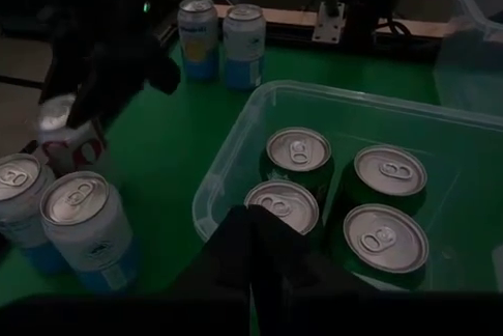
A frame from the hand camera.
I'd like to know the width of the blue-and-white soda can @ (243, 21).
(A) 10.9 centimeters
(B) 35.1 centimeters
(C) 6.1 centimeters
(D) 19.5 centimeters
(C) 6.1 centimeters
Can u tell how long the blue-and-white soda can @ (243, 21) is
(A) 6.1 centimeters
(B) 12.8 centimeters
(B) 12.8 centimeters
Okay, the blue-and-white soda can @ (243, 21) versus the silver-topped can @ (283, 196): which one's closer to the camera?
(A) the silver-topped can
(B) the blue-and-white soda can
(A) the silver-topped can
